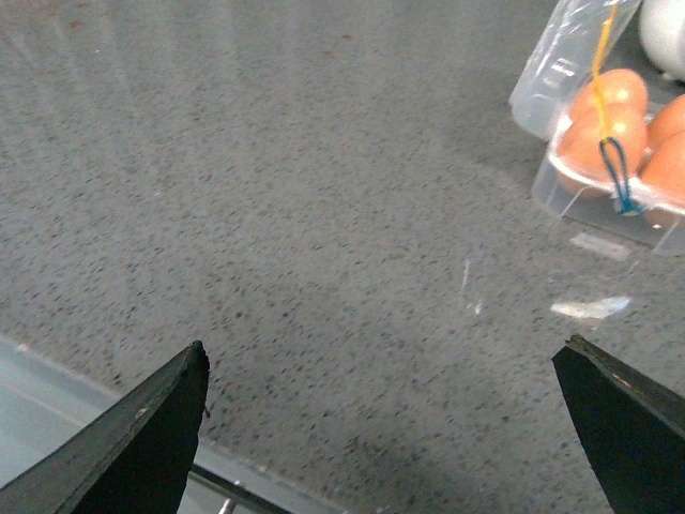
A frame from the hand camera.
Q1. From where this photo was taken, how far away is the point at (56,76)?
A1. 35.9 centimeters or so.

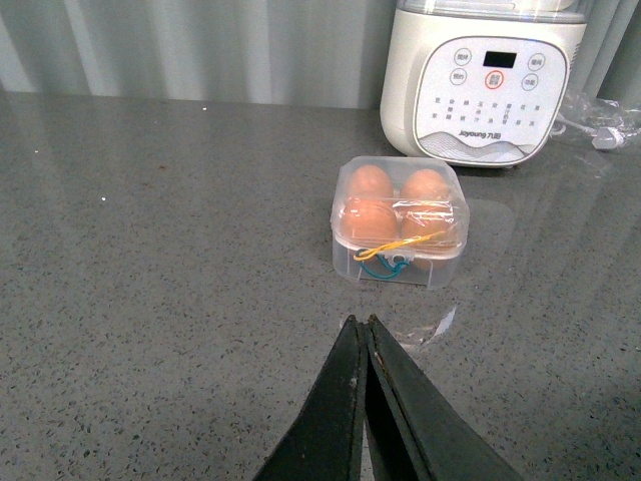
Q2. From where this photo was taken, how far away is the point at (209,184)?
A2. 43.9 centimeters or so.

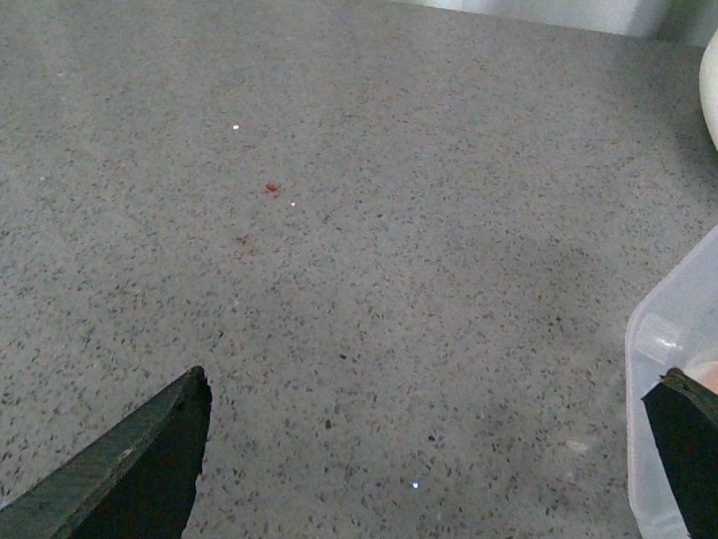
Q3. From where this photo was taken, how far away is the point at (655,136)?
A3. 37.0 centimeters or so.

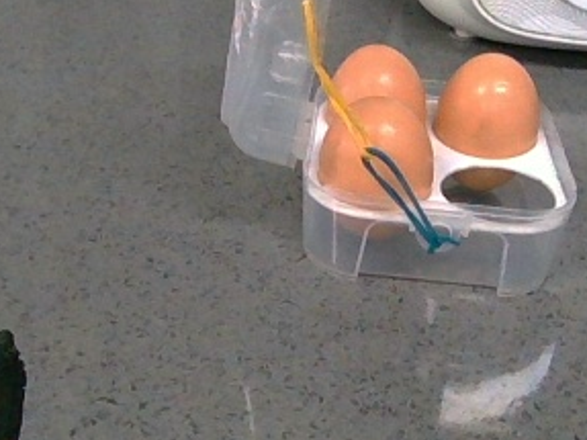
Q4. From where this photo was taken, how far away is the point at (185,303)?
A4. 29.4 centimeters or so.

